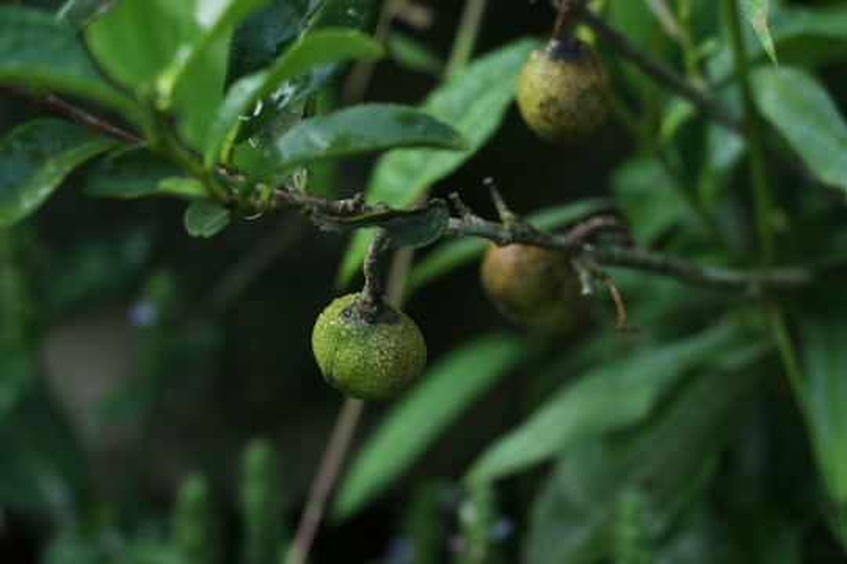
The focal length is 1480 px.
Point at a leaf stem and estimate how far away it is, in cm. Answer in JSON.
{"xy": [189, 160], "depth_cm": 30.6}
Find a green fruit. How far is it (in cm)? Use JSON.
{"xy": [367, 348], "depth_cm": 33.1}
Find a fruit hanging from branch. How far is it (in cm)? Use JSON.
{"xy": [535, 287], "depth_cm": 41.4}
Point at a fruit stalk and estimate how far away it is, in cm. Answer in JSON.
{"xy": [372, 276], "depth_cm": 33.4}
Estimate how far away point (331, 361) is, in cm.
33.6
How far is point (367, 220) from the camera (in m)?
0.323
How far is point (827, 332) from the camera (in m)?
0.574
